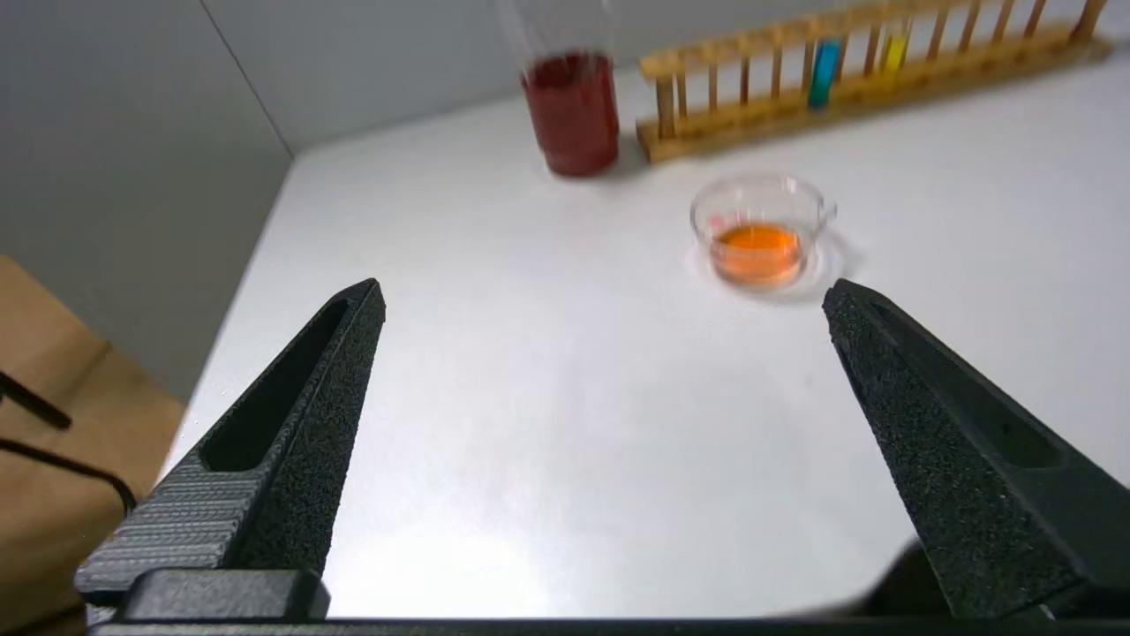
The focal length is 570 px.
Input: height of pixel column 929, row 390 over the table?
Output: roughly 210 mm
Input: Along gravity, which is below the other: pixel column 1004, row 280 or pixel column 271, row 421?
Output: pixel column 1004, row 280
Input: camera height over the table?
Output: roughly 290 mm
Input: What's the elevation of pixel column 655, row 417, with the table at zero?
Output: roughly 0 mm
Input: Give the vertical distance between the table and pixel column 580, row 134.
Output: roughly 42 mm
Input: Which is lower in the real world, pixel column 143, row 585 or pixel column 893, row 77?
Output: pixel column 893, row 77
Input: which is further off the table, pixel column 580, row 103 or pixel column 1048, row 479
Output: pixel column 1048, row 479
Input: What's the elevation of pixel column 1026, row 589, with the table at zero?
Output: roughly 210 mm
